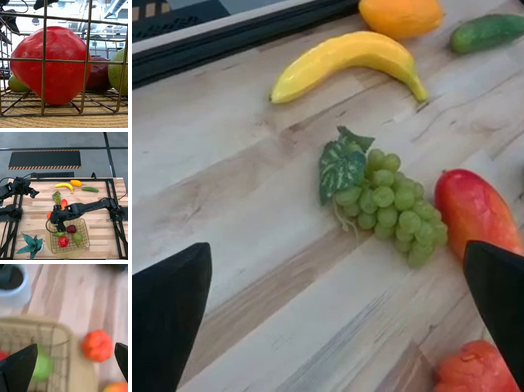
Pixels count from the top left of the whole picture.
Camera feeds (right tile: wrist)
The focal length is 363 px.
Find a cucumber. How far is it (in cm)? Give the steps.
Position in the image: (489, 31)
Opposite edges: (486, 15), (493, 48)
Apparent size = √((493 - 486)² + (48 - 15)²) = 34 px
Physical size ≈ 4.7 cm
Distance from the camera = focal length · physical size / apparent size = 363 · 4.7 / 34 = 50.2 cm
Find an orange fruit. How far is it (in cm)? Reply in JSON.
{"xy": [401, 11], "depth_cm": 41.9}
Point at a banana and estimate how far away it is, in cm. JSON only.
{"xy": [348, 59], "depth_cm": 38.3}
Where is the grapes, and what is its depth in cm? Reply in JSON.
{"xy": [392, 203], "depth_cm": 31.3}
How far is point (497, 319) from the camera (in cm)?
9.1
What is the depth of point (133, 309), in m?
0.067
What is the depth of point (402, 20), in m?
0.423
